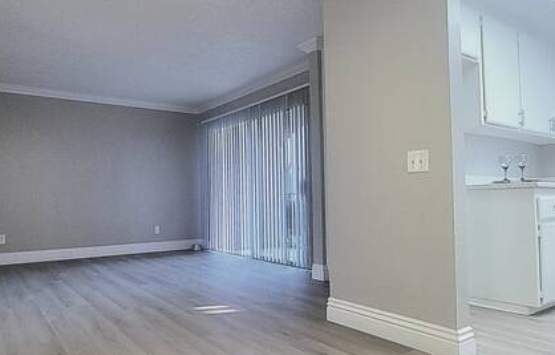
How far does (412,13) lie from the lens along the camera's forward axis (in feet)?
7.41

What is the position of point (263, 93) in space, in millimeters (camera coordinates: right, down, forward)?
(-231, -1133, 5412)

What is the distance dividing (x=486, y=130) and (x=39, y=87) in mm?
5276

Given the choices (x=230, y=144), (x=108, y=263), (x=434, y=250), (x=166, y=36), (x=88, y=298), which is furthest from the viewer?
(x=230, y=144)

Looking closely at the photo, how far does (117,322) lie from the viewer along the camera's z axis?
2417mm

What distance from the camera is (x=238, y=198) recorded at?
576cm

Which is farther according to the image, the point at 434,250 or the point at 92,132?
the point at 92,132

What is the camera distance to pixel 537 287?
2.78m

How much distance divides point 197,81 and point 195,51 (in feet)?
3.51

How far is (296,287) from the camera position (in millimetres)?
3636

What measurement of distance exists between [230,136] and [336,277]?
3806 mm

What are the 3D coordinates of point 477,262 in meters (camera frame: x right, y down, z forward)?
(1.42, 0.63, 3.06)

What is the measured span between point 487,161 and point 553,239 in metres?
0.91

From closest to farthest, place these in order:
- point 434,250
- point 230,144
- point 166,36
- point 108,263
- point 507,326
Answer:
point 434,250
point 507,326
point 166,36
point 108,263
point 230,144

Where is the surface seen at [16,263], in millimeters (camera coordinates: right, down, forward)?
(-3548, 1170, 4697)

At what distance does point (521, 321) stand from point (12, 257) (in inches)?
218

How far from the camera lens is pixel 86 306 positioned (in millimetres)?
2788

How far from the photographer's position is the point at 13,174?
15.9ft

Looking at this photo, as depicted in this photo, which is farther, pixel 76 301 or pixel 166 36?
pixel 166 36

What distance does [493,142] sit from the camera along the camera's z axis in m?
3.80

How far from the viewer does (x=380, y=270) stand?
2326 mm

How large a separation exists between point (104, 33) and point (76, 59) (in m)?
0.82

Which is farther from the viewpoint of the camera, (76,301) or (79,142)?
(79,142)
